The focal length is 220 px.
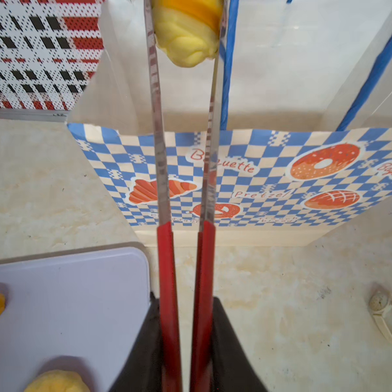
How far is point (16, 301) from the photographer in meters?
0.33

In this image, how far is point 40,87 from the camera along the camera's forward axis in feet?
1.63

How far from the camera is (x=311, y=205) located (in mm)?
234

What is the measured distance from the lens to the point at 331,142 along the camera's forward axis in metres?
0.14

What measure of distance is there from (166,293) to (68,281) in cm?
34.7

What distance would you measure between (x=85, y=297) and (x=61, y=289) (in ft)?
0.14

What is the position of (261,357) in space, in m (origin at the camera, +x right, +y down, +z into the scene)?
(0.090, 0.211, 0.314)

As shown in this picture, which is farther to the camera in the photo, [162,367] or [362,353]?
[362,353]

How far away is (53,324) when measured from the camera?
1.045 feet

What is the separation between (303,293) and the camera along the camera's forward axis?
352 millimetres

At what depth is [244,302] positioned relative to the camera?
0.34 m

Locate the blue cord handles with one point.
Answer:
(225, 88)

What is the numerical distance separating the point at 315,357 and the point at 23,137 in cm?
66.4

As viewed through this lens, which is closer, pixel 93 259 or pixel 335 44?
pixel 335 44

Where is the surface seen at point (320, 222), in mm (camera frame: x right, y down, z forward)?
(156, 31, 284)

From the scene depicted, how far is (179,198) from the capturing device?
0.680 ft

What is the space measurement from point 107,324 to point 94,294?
47mm

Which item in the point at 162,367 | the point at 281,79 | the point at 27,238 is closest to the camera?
the point at 162,367
